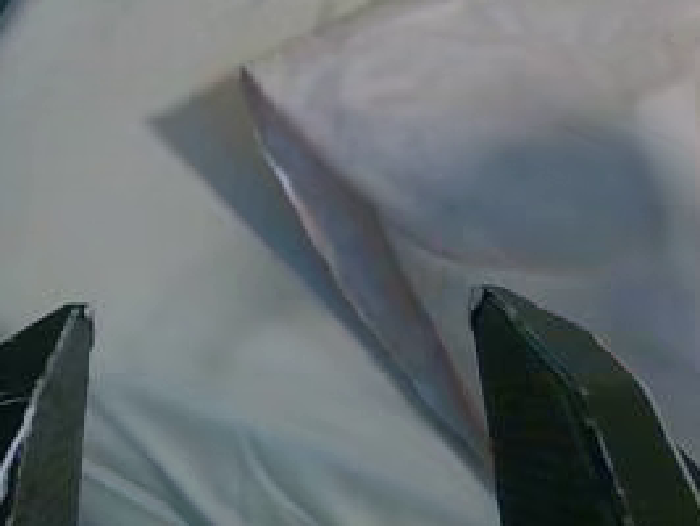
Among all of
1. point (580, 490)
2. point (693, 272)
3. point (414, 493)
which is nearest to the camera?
point (580, 490)

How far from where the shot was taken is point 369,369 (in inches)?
16.27

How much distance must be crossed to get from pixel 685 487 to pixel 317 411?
32.4 cm

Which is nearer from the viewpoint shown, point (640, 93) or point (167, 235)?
point (640, 93)

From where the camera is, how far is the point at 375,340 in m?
0.418

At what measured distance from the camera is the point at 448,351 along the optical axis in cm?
38.8

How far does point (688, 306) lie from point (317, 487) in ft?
0.479

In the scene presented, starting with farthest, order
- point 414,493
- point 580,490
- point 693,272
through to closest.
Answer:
point 414,493 → point 693,272 → point 580,490

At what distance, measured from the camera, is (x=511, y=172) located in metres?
0.369

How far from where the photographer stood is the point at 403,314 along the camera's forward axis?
399 mm

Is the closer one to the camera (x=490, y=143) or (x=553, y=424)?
(x=553, y=424)

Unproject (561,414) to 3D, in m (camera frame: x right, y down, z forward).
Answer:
(0.017, 0.012, 0.092)

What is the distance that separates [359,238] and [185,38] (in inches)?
5.97

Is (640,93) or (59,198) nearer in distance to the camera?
(640,93)

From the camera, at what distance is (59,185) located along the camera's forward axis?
42.7 cm

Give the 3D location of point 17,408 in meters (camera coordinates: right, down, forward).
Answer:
(-0.028, 0.012, 0.087)

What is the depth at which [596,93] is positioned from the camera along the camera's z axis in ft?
1.231

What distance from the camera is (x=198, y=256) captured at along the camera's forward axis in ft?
1.397

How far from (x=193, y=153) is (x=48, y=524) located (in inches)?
14.57

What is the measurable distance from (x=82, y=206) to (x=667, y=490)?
36.7cm

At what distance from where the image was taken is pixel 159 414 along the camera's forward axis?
401mm

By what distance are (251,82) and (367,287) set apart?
3.45 inches

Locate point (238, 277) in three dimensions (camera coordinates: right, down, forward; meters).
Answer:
(-0.045, 0.006, 0.425)
